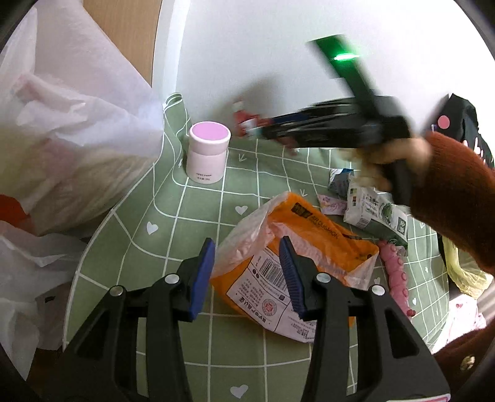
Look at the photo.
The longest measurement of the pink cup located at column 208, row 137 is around 8 cm.
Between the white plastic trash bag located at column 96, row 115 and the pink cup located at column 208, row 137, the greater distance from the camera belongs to the pink cup.
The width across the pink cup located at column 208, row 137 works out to 5 cm.
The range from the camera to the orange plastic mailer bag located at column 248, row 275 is 14 cm.
